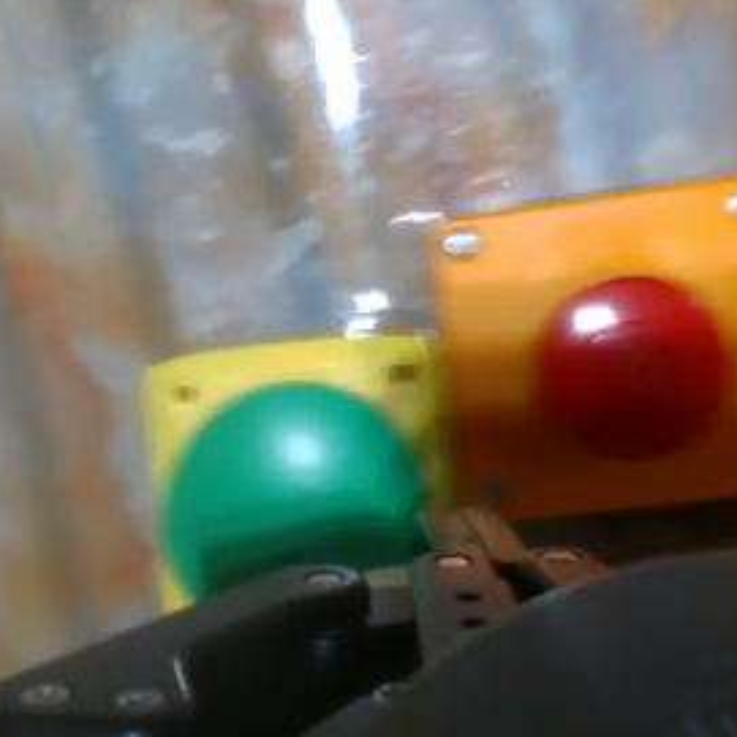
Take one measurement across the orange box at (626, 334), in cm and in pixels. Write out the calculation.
Actual size ≈ 7.2 cm
Edge pixels: (611, 197), (646, 508)
Apparent size = √((646 - 611)² + (508 - 197)²) = 313 px
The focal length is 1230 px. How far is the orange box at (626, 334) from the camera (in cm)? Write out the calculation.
Depth = focal length × actual size / apparent size = 1230 × 7.2 / 313 = 28.3 cm
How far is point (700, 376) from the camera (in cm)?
26.2
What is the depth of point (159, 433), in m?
0.293
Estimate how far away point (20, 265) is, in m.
0.362
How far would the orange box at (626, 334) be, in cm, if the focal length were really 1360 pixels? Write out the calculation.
Depth = focal length × actual size / apparent size = 1360 × 7.2 / 313 = 31.3 cm
